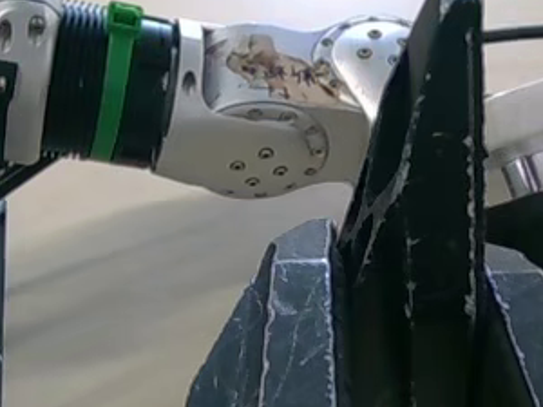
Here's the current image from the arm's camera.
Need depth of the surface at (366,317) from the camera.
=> 77 mm, roughly.
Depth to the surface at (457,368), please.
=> Depth: 73 mm.
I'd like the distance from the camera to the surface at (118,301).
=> Close to 305 mm.
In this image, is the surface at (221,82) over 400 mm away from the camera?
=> No.
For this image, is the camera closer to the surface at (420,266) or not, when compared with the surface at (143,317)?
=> Yes.
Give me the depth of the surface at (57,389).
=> It's about 276 mm away.
